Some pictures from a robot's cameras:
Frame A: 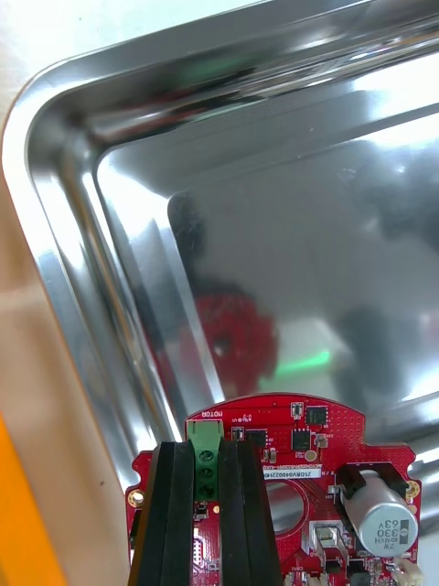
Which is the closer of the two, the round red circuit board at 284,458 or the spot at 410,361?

round red circuit board at 284,458

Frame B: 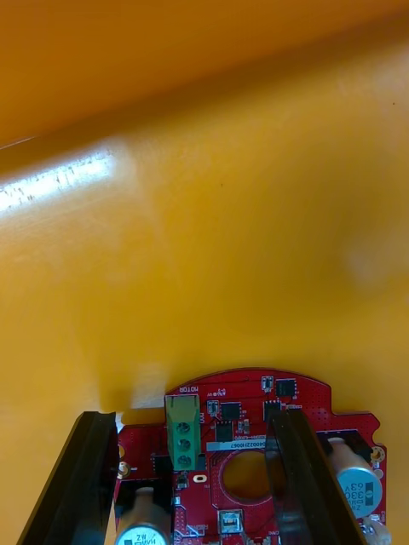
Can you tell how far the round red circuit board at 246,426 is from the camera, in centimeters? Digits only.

11

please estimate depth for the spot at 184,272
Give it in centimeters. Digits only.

10

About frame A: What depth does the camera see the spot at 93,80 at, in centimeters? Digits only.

14

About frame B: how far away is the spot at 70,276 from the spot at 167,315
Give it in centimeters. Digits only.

3

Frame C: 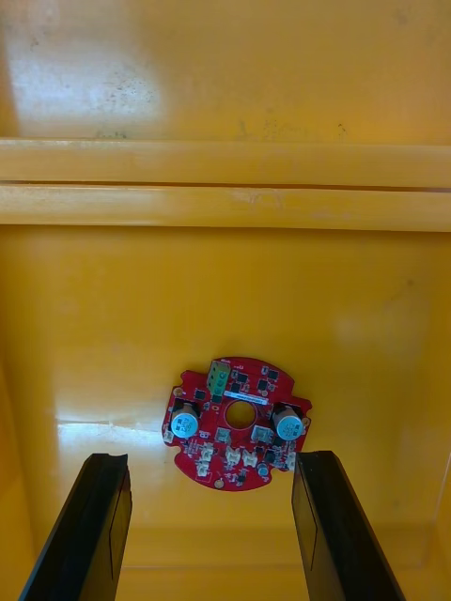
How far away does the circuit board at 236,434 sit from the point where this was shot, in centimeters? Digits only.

23

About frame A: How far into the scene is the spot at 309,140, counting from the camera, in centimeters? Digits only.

17

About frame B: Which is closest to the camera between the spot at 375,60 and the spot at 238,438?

spot at 375,60

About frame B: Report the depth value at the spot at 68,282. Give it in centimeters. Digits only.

10

